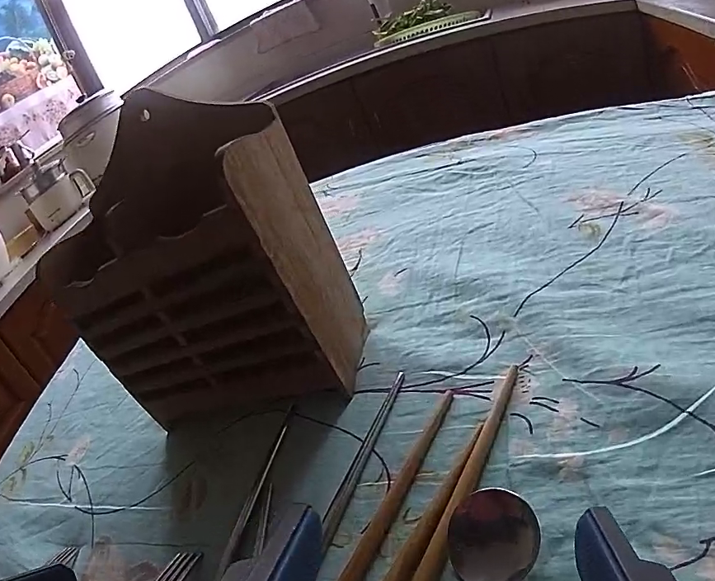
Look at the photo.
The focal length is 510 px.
range to the spot at pixel (x=452, y=317) (inches):
11
sensor-to-spot at pixel (x=270, y=512) distance (inches):
9
camera range to the spot at pixel (x=379, y=221) (inches):
16
